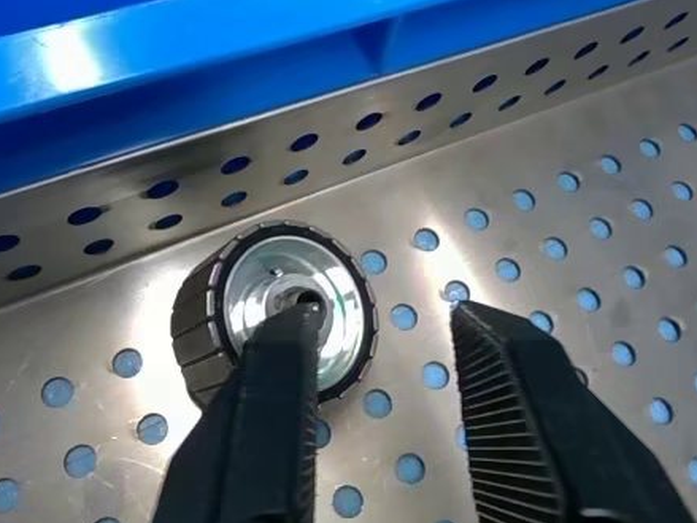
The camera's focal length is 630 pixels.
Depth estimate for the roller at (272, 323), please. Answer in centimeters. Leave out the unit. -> 8.9
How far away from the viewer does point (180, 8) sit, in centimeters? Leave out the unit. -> 10.6
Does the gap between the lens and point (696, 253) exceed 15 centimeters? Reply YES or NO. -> YES
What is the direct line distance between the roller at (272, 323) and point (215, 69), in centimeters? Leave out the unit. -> 4.9
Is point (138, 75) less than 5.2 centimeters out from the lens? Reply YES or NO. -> NO
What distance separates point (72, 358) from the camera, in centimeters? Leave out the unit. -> 14.7
